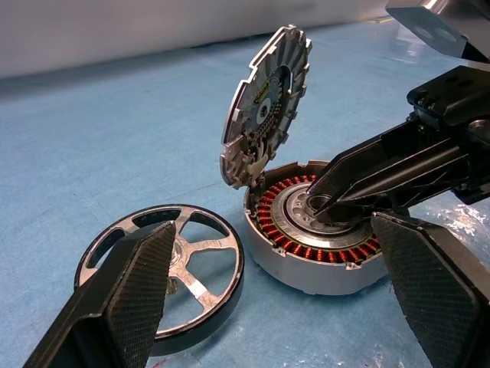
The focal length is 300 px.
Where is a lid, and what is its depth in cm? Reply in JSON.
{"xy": [266, 100], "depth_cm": 13.8}
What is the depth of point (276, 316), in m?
0.15
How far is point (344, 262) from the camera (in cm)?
14.1
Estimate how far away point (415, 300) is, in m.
0.08
